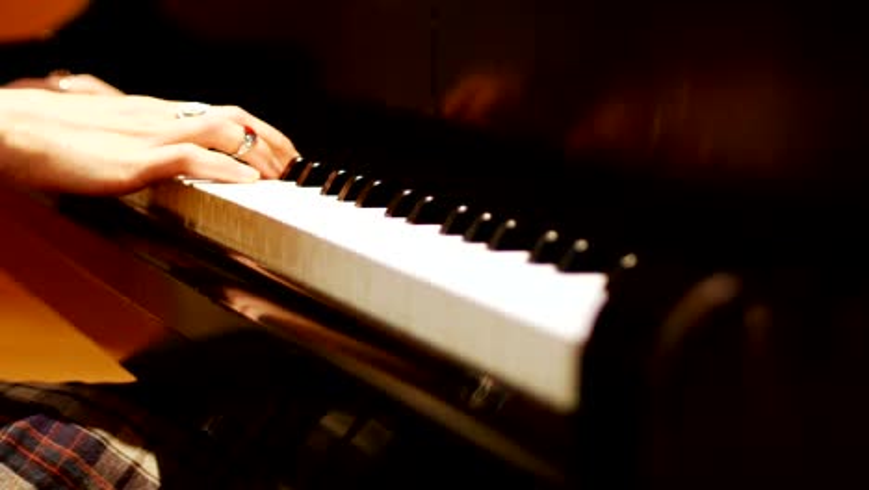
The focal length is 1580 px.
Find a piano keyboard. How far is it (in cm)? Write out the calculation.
Pixel: (405, 277)
Edges: (130, 195), (583, 344)
Size in pixels = sqrt((583 - 130)^2 + (344 - 195)^2) = 477 px
Actual size: about 27.0 cm
Distance = focal length * actual size / size in pixels = 1580 * 27.0 / 477 = 89.4 cm
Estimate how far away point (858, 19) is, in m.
0.857
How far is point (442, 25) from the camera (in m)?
1.116
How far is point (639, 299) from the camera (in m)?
0.776
